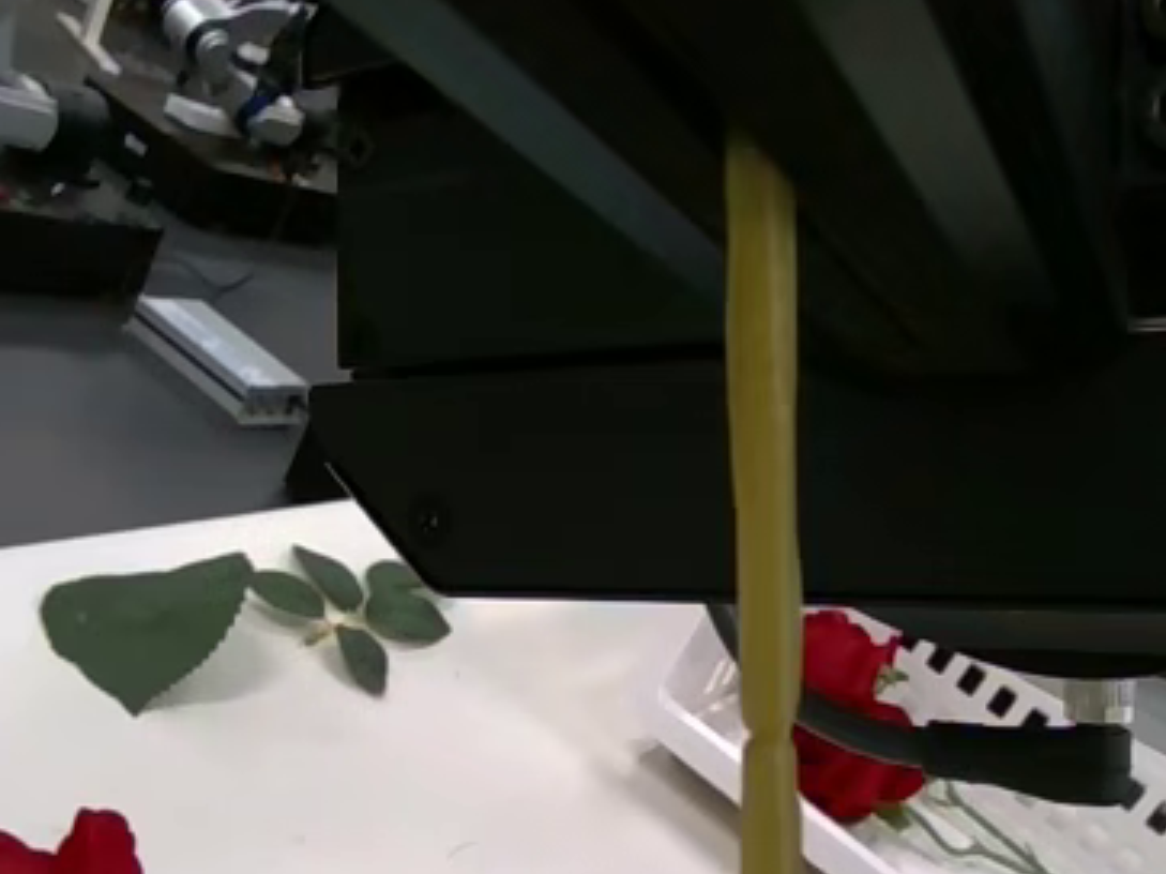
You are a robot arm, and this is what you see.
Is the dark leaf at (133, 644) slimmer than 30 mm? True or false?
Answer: false
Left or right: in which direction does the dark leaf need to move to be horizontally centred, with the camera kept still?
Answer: right
